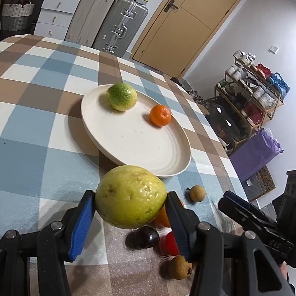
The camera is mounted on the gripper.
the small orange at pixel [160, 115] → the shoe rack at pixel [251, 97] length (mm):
1415
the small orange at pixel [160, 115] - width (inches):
1.7
